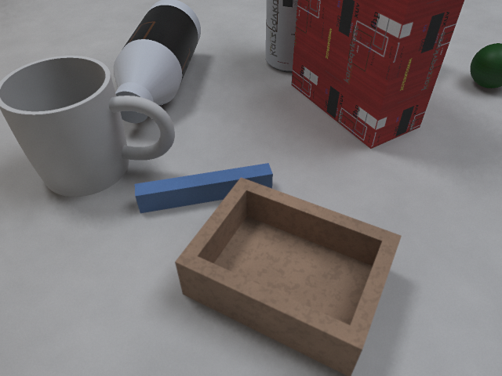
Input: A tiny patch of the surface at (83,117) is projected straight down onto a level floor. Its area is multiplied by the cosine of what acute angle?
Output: 90°
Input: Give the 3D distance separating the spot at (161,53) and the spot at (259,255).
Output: 7.6 in
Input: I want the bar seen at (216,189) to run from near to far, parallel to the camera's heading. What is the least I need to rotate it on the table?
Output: 78°
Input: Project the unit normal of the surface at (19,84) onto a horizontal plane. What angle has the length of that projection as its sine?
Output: 90°
